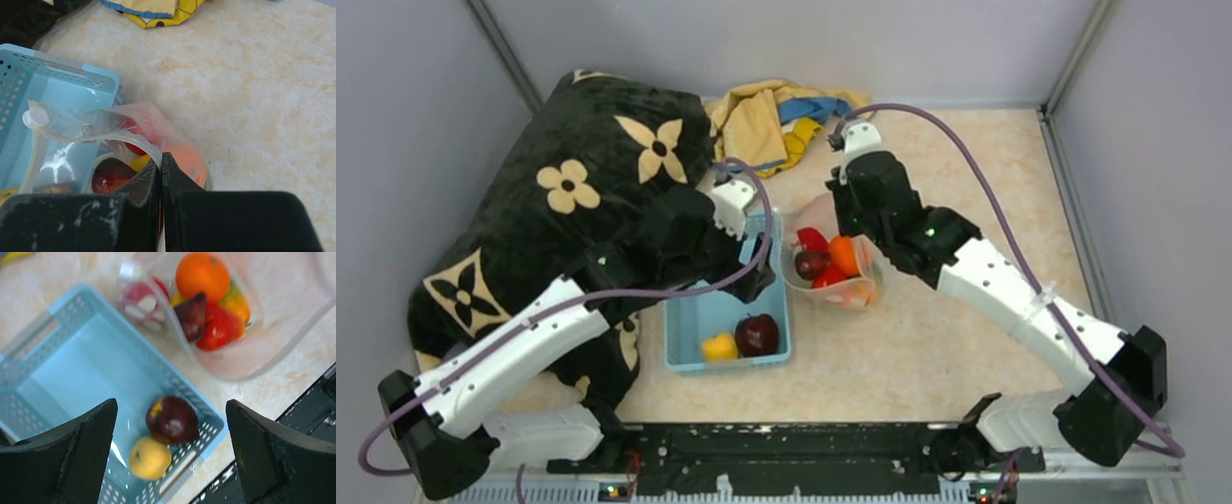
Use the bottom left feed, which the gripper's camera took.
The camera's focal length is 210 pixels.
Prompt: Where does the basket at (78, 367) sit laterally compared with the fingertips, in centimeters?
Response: left 16cm

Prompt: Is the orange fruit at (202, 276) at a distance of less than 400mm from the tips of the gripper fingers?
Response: yep

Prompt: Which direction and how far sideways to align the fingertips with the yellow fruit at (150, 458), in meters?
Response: left 0.03m

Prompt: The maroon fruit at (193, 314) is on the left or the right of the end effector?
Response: right

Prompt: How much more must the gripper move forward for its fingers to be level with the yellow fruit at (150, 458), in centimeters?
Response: 2cm

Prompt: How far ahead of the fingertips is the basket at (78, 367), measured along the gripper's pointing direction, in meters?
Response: 0.16m

